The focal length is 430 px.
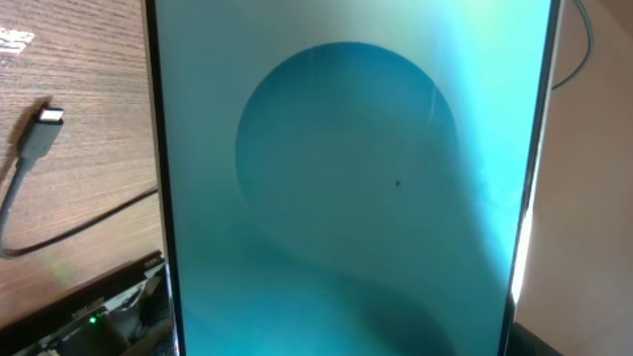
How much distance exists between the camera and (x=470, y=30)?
0.071 meters

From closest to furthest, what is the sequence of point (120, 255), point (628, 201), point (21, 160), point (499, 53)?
point (499, 53), point (21, 160), point (120, 255), point (628, 201)

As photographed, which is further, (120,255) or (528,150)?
(120,255)

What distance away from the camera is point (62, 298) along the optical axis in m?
0.461

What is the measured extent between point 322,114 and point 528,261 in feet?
2.822

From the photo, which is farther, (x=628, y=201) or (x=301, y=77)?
(x=628, y=201)

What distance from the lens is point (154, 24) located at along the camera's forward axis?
7.4 cm

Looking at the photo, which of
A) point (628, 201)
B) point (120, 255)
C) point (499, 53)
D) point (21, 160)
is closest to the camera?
point (499, 53)

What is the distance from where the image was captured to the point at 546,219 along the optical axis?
2.566 feet

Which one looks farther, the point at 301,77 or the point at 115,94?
the point at 115,94

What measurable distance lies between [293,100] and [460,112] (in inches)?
1.16

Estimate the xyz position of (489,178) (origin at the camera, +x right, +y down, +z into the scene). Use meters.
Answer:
(0.032, 0.000, 0.076)

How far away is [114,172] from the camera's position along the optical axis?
28.9 cm

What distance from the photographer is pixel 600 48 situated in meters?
0.705

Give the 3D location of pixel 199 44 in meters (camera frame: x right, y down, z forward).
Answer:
(-0.019, -0.022, 0.074)

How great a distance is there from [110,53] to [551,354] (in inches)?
7.62

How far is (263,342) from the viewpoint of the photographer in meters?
0.088

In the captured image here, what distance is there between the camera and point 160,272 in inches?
24.01

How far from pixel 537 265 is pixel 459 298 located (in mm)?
841

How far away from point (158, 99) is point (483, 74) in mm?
57

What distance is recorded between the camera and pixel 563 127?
0.743m

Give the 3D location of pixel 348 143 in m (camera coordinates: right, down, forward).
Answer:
(0.006, -0.006, 0.077)

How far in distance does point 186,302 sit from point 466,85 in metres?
0.067
